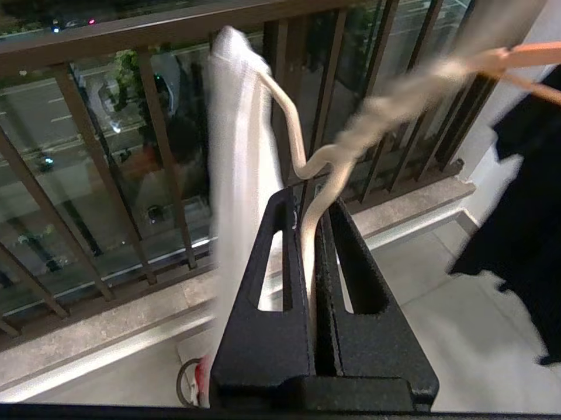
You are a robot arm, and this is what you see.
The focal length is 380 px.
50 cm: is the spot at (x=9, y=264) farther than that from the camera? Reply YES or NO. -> YES.
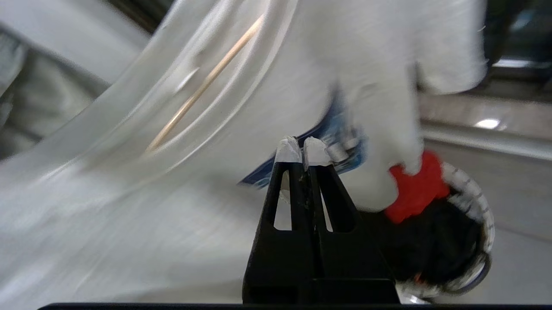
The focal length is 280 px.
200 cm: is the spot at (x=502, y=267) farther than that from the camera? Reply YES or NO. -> NO.
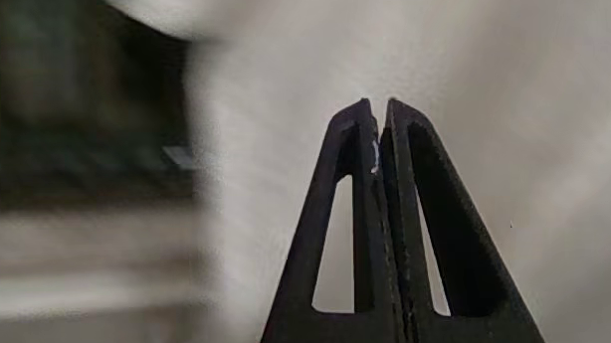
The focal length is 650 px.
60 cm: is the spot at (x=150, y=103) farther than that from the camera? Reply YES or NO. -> YES.
